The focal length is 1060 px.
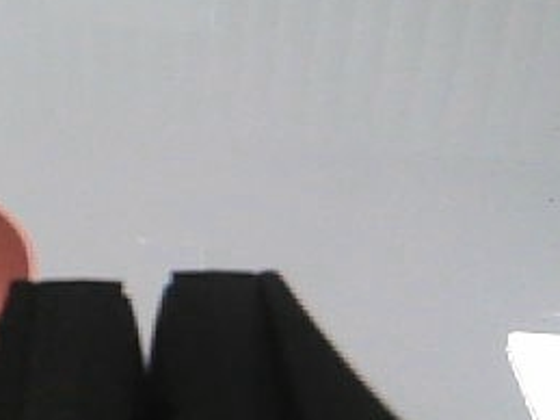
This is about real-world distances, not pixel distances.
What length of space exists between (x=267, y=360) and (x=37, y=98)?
1.676 ft

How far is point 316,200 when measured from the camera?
53.2cm

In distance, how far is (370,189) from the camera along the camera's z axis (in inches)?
21.63

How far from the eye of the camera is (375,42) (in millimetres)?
720

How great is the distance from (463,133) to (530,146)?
0.035m

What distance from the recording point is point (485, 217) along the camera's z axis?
53.8 centimetres

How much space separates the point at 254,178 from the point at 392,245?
8.0cm

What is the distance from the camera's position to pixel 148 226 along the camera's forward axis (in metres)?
0.494

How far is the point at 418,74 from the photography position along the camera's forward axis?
0.681 meters

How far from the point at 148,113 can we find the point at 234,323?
1.611 ft

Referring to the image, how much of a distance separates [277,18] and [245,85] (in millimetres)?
119

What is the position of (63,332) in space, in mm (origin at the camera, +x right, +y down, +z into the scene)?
(-21, 12, 103)

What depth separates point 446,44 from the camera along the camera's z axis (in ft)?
2.392

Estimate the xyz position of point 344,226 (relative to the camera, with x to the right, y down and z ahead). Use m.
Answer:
(0.030, 0.007, 0.516)

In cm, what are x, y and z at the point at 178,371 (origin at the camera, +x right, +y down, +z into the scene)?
(-1.0, 1.5, 10.1)

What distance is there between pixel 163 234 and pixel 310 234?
6.8 centimetres

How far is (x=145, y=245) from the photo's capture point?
479 millimetres

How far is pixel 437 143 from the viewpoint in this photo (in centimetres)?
60.1
